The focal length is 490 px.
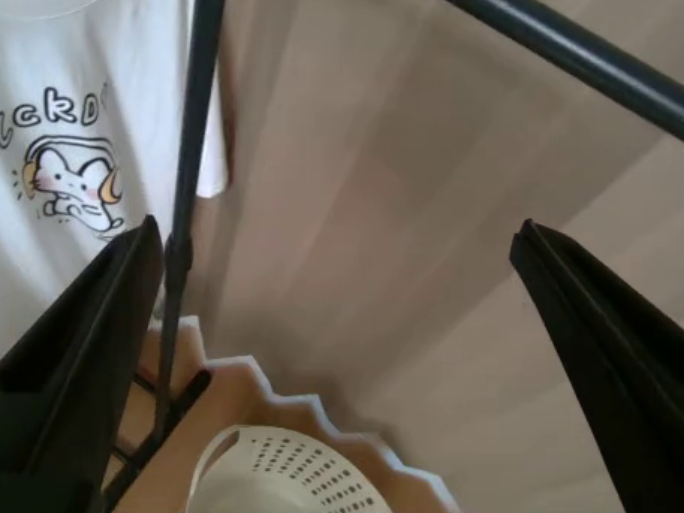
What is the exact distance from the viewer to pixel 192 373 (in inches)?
46.83

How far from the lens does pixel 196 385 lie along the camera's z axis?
46.40 inches

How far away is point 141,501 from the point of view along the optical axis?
0.996 meters

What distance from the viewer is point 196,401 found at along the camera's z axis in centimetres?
115.6

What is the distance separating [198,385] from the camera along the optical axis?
1180 millimetres

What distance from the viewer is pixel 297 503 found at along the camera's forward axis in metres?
1.081
